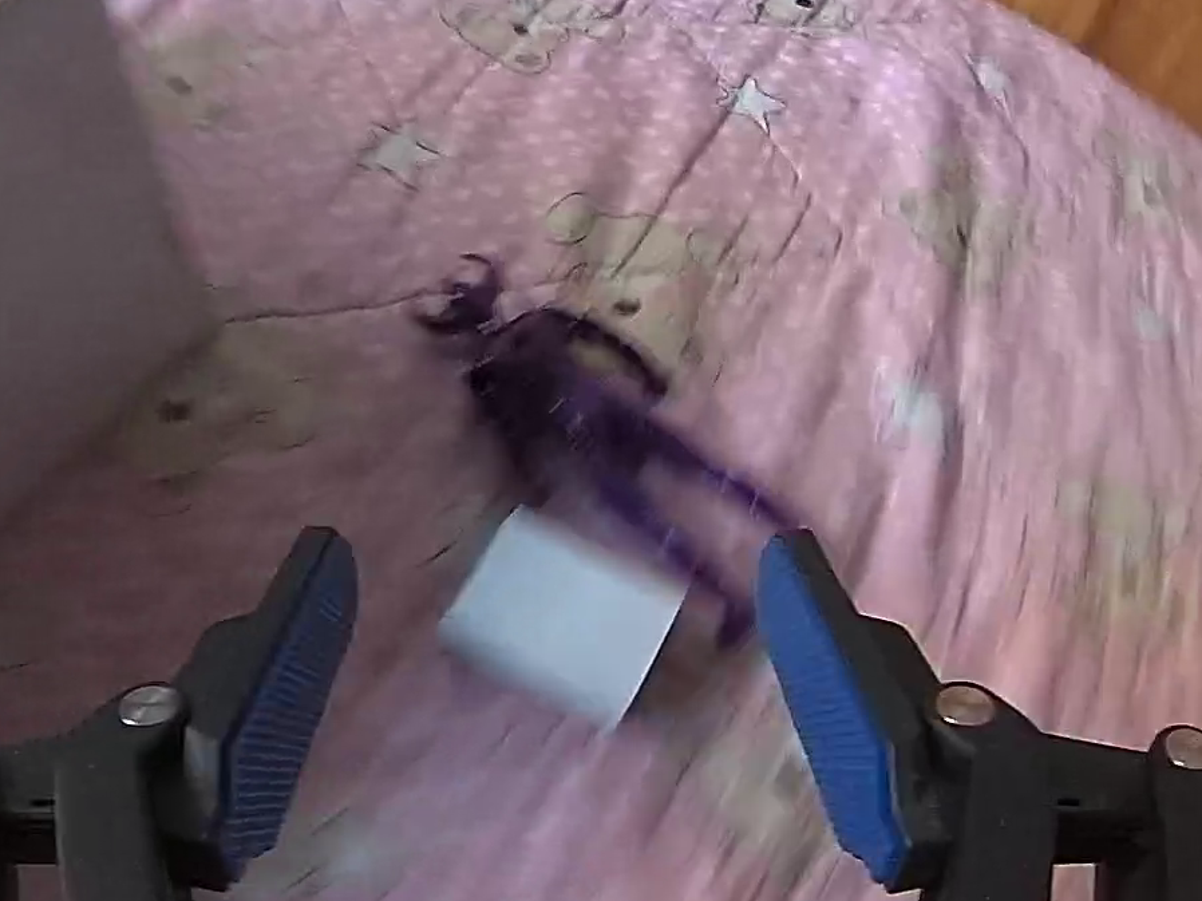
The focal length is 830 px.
Would the small white block go between two walls 60 mm apart?
Yes.
Quick one: depth of the small white block?
About 176 mm.
